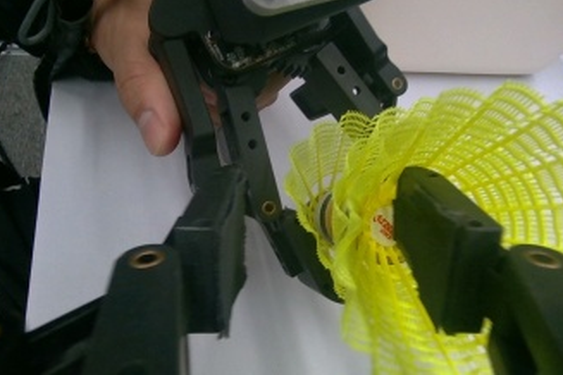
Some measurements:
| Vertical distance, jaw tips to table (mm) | 96 |
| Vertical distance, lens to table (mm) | 191 |
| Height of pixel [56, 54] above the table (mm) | 25 |
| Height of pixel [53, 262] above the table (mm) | 0 |
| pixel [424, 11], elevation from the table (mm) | 61 |
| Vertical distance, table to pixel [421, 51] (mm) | 27 |
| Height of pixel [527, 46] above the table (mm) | 38 |
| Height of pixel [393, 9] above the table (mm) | 60 |
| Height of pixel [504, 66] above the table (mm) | 16 |
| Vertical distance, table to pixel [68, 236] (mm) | 0 |
